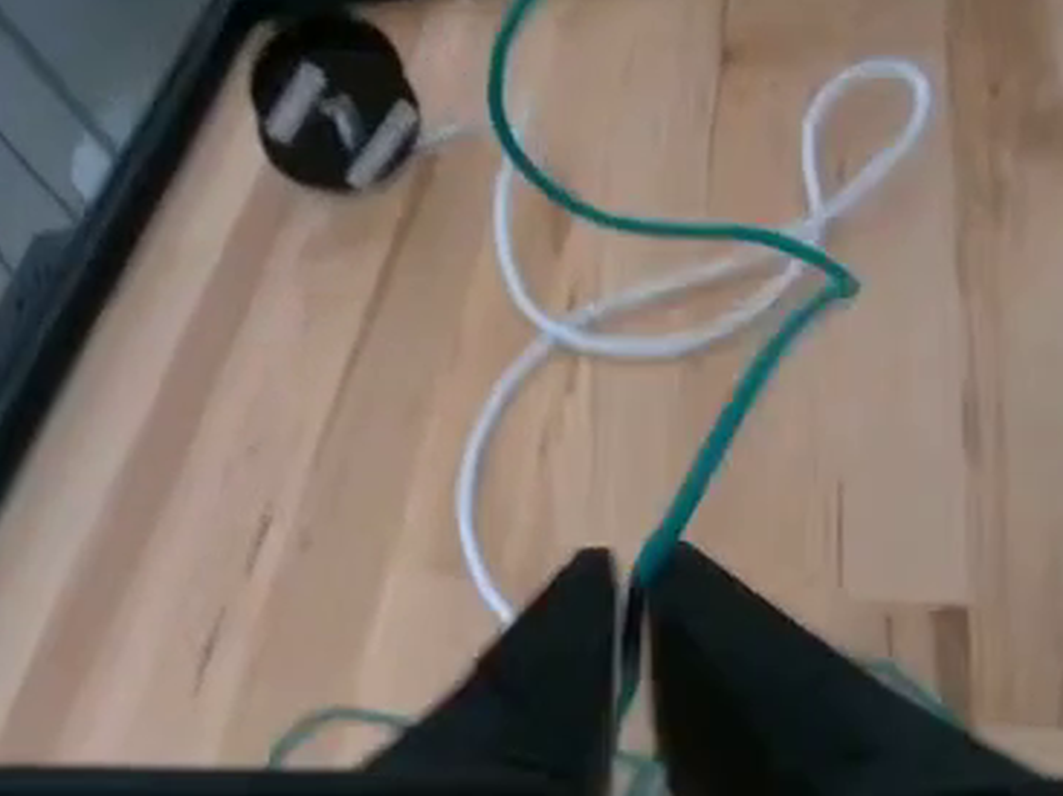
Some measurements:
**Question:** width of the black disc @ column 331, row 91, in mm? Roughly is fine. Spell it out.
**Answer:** sixty-five millimetres

